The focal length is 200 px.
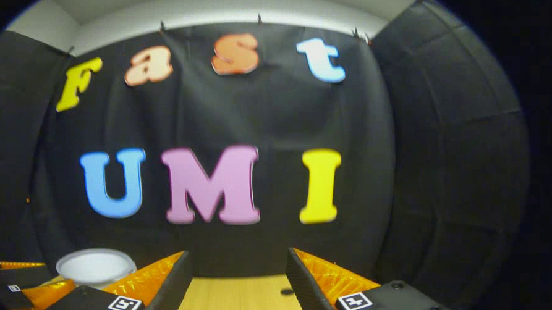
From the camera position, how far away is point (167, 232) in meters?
0.37

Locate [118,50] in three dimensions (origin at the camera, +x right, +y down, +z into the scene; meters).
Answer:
(-0.410, -0.364, 0.350)

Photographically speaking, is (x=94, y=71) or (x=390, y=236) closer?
(x=94, y=71)

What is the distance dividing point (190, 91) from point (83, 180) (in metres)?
0.38

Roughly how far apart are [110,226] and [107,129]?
0.28 m

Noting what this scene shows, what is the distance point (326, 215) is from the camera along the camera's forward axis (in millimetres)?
453

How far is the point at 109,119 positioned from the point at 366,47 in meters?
0.79

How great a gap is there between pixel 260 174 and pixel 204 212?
0.507ft

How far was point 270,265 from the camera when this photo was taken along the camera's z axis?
1.380 feet

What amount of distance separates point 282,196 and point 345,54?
482 mm

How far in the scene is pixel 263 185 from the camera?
415 mm

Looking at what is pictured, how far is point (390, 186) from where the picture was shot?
1.614 feet

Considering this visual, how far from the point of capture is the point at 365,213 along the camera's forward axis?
1.551 feet

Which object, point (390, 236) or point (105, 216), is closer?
point (105, 216)

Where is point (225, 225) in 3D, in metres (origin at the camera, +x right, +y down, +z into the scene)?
(-0.106, 0.174, 0.397)

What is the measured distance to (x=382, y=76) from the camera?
509 millimetres

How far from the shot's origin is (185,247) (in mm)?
374

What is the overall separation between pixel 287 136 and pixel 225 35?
0.34 m

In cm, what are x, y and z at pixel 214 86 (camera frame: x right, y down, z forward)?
(-12.9, -17.5, 40.0)

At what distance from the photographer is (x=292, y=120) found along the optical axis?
43.6cm
